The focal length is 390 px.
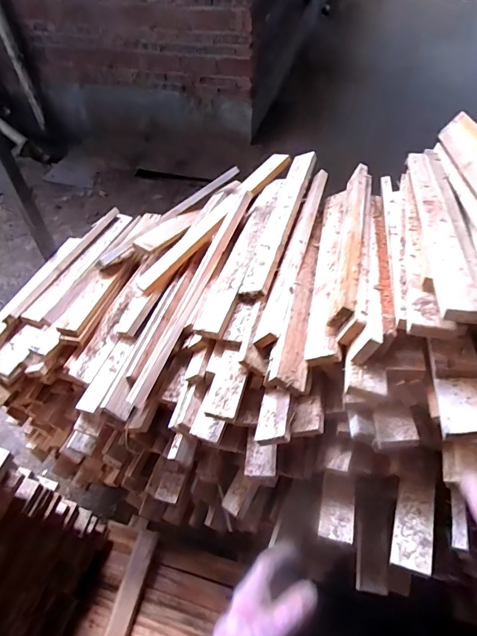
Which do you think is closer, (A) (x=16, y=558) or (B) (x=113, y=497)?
(A) (x=16, y=558)

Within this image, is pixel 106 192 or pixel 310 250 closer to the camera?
pixel 310 250

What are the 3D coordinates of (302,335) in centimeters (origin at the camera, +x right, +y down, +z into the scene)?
(10.6, 2.9, 64.5)

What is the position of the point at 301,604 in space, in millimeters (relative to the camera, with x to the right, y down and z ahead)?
(67, 304, 414)

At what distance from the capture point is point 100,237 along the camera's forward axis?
47.28 inches

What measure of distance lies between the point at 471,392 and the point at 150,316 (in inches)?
24.87

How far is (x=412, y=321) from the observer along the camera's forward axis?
0.49 metres

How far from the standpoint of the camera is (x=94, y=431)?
80.2 cm

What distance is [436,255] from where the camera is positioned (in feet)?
1.75

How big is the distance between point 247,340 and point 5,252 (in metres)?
2.05

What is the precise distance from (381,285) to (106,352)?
0.60 meters

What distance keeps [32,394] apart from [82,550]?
405 millimetres

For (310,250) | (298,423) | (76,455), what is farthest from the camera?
(76,455)

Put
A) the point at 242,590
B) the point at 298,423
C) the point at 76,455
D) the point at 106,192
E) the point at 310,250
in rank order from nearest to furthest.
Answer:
1. the point at 242,590
2. the point at 298,423
3. the point at 310,250
4. the point at 76,455
5. the point at 106,192

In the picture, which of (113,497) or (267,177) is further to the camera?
(113,497)

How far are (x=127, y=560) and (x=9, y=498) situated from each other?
1.743ft

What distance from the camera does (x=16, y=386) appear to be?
0.96 meters

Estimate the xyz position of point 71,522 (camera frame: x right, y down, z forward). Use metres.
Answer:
(-0.375, 0.461, 0.878)

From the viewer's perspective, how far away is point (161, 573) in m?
1.02

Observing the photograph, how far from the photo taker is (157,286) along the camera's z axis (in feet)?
2.99

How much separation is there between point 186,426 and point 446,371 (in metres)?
0.42

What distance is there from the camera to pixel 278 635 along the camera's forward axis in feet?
1.29

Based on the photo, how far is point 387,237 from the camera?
2.375 feet
